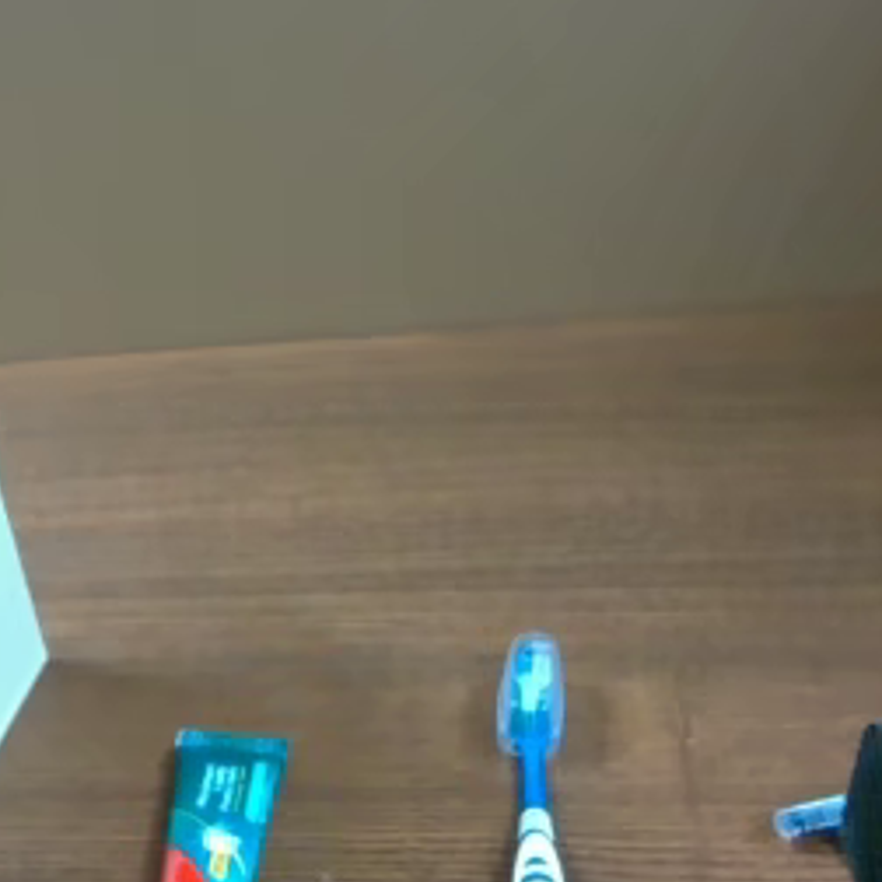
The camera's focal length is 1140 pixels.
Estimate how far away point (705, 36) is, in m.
0.544
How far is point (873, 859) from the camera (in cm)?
9.2
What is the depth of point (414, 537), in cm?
44.9
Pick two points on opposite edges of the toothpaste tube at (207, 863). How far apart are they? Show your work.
Physical span ≈ 2.5 cm
Endpoints: (164, 857), (258, 870)
Apparent span = √((258 - 164)² + (870 - 857)²) = 95 px
